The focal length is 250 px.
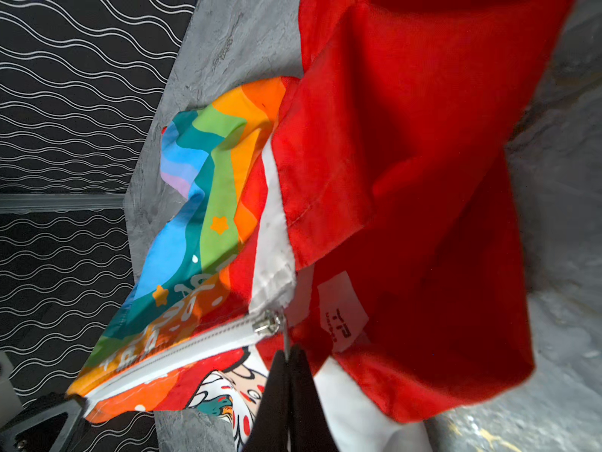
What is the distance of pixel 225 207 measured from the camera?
210 millimetres

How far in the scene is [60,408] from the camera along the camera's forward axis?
0.832 ft

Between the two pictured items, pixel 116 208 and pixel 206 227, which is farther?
pixel 116 208

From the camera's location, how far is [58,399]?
26.1 centimetres

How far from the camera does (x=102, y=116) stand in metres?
0.487

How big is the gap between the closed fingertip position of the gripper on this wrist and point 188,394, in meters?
0.195

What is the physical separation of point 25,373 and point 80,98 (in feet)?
1.936

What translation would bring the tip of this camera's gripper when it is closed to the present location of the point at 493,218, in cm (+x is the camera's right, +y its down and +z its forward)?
(8.9, -5.1, 1.8)

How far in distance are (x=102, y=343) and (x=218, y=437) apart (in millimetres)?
207

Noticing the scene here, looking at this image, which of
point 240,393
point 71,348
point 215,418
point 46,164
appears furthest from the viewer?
point 71,348

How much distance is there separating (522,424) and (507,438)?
0.011 metres

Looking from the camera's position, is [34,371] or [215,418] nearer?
[215,418]

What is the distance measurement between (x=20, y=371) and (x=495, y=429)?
0.868m

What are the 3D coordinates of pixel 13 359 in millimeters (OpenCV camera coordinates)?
(-652, 283, 544)

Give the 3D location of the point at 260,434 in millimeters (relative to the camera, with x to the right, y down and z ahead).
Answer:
(-10, 46, 61)

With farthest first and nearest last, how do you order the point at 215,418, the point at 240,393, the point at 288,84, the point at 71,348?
the point at 71,348 > the point at 215,418 > the point at 240,393 > the point at 288,84

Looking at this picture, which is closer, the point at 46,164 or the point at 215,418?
the point at 215,418

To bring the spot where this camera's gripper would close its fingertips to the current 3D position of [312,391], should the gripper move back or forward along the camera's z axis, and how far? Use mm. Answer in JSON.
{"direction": "back", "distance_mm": 22}

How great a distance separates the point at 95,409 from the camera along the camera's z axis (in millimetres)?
258

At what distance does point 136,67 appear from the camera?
0.414 metres

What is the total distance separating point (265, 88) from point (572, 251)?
7.55 inches

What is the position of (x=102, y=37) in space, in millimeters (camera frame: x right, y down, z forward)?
(-298, -265, 357)

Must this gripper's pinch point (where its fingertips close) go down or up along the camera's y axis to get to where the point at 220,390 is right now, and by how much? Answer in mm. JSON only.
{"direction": "down", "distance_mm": 94}

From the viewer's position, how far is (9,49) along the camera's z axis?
33.5cm

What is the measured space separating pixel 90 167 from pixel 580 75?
82.9cm

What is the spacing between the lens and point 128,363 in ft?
0.705

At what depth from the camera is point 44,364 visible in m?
0.574
